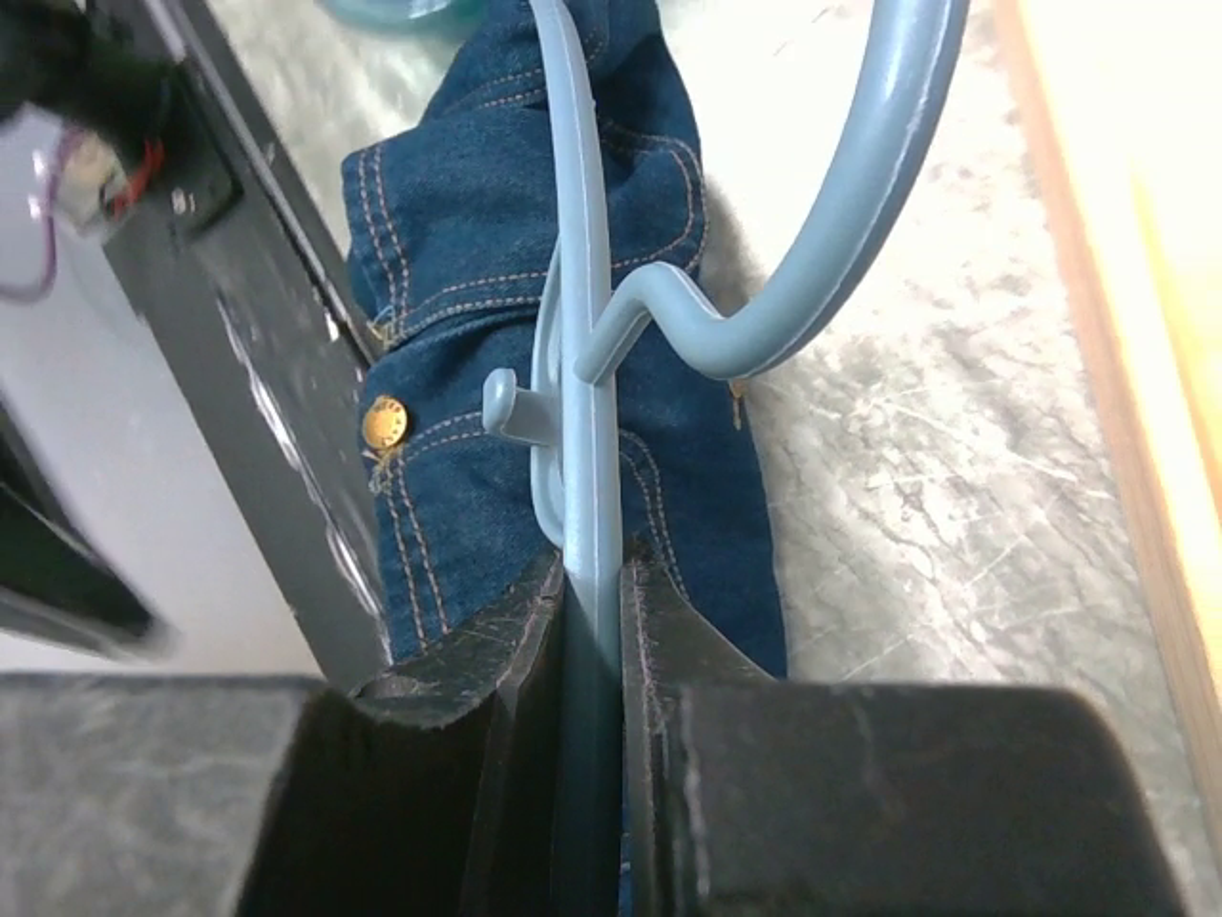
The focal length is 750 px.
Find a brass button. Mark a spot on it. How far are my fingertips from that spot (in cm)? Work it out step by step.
Where the fingertips would meet: pixel (599, 548), depth ≈ 14.9 cm
Brass button: pixel (388, 421), depth ≈ 21.1 cm
Forward = object depth - fingertip depth = 21.1 - 14.9 = 6.2 cm
Right of the fingertips ≈ -6.2 cm
Down from the fingertips ≈ -2.8 cm
Straight-line distance = √(forward² + right² + down²) = √(6.2² + (-6.2)² + (-2.8)²) = 9.2 cm
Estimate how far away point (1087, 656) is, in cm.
33.0
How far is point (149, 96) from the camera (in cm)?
47.7
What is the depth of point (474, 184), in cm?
22.5
